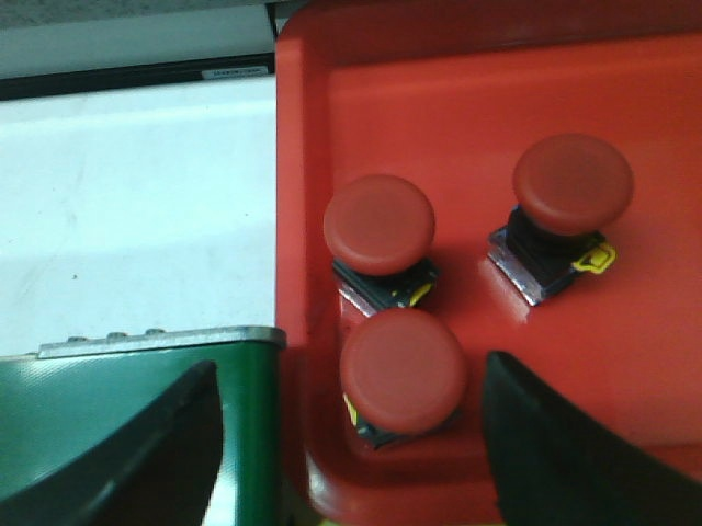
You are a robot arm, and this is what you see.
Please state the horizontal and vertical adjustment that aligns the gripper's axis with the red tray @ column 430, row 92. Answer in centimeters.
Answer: right by 4.1 cm and up by 4.8 cm
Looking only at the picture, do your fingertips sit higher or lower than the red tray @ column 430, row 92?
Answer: lower
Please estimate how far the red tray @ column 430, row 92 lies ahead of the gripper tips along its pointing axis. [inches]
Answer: ~8.3 in
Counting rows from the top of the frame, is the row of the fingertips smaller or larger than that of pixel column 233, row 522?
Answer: smaller
